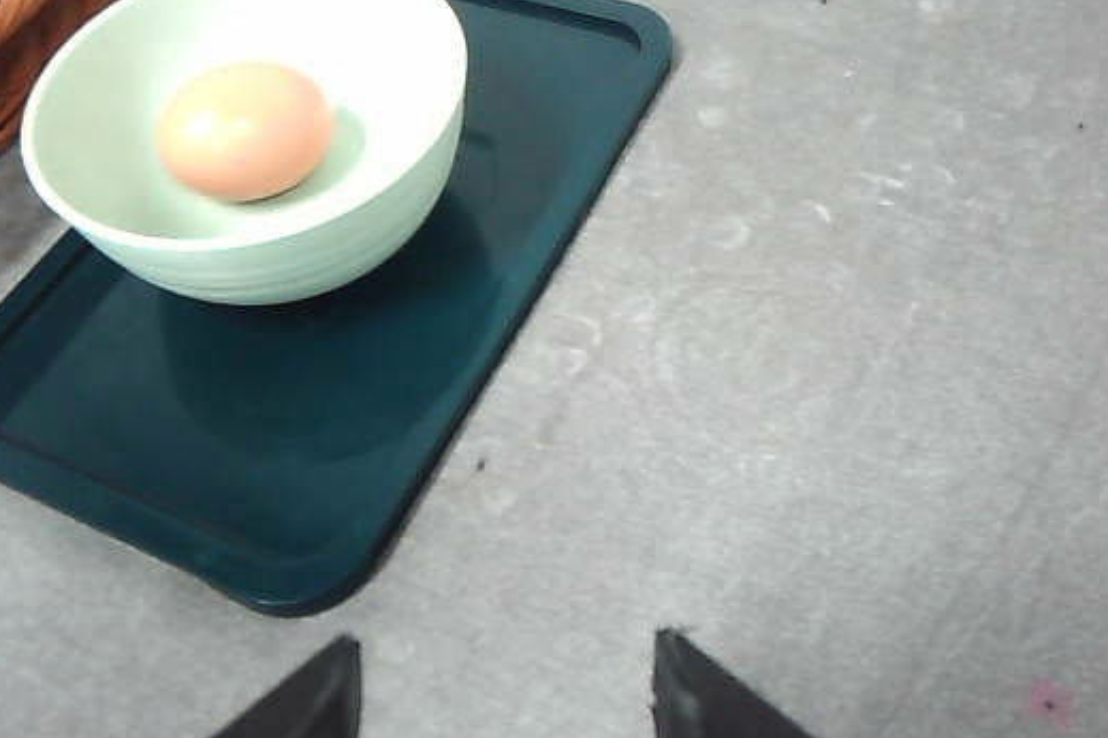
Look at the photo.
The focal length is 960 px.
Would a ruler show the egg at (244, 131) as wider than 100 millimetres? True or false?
false
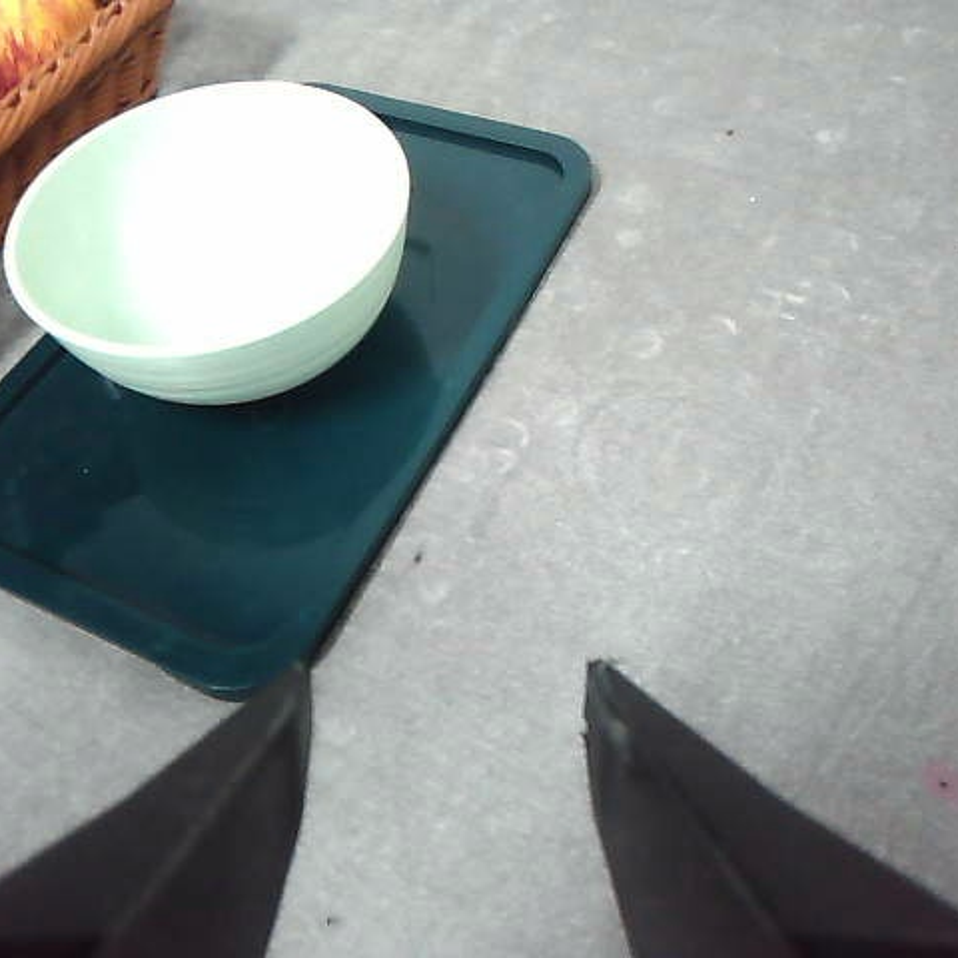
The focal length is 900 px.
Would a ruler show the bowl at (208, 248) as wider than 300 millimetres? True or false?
false
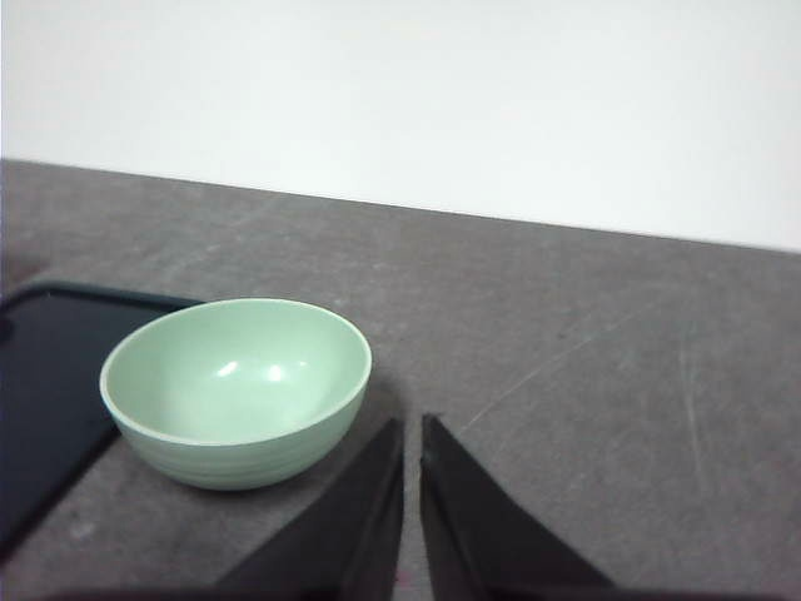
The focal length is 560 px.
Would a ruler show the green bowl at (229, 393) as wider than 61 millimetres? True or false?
true
